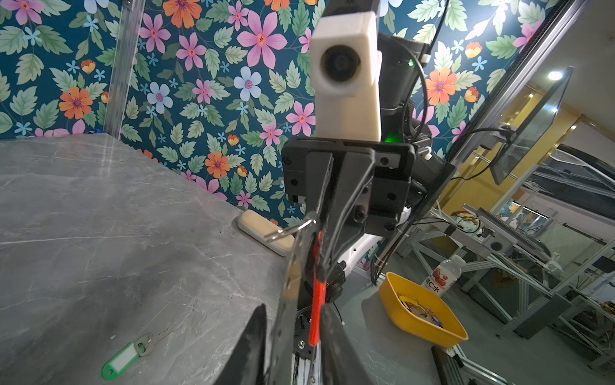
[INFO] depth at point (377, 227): 18 cm
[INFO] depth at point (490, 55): 55 cm
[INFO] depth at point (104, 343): 29 cm
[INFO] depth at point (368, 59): 11 cm
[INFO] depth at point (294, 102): 66 cm
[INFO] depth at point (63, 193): 44 cm
